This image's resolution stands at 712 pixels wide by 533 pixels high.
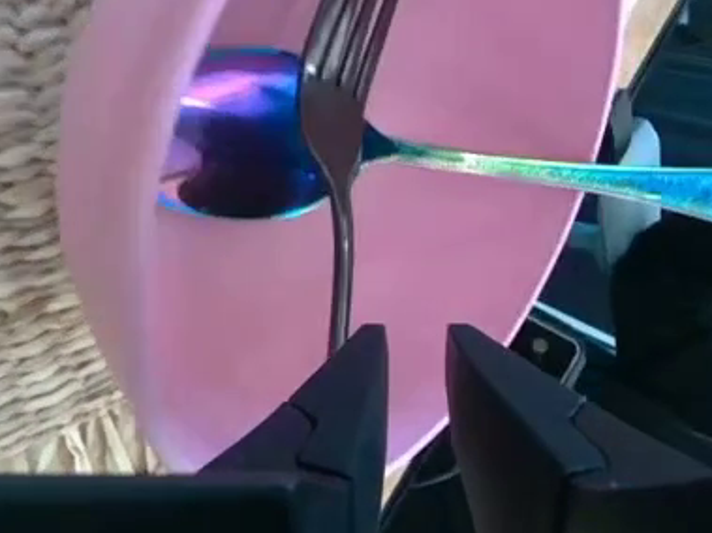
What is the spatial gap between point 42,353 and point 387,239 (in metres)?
0.10

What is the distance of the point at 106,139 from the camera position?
83 millimetres

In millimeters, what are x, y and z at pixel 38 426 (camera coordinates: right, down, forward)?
(-86, 43, 166)

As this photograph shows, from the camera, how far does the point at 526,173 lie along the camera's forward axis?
17.3 centimetres

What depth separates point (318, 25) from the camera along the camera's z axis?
140 mm

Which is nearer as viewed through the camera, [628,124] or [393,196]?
[393,196]

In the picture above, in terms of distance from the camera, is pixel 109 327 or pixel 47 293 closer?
pixel 109 327

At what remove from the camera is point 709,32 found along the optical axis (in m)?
0.61

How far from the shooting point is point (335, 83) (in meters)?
0.15

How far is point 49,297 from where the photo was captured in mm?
154

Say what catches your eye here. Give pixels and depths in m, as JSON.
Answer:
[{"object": "fork", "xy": [346, 130], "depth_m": 0.153}, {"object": "spoon", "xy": [513, 173], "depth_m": 0.172}]

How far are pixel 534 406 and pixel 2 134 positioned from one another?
4.81 inches

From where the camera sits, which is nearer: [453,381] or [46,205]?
[453,381]

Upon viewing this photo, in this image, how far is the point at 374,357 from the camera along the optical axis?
0.09 meters

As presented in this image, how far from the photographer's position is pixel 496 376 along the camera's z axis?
8.3 cm

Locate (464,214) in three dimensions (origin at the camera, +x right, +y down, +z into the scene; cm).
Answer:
(3.5, -1.7, 19.3)

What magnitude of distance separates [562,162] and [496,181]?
0.83 inches

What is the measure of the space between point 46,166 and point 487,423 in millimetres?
115
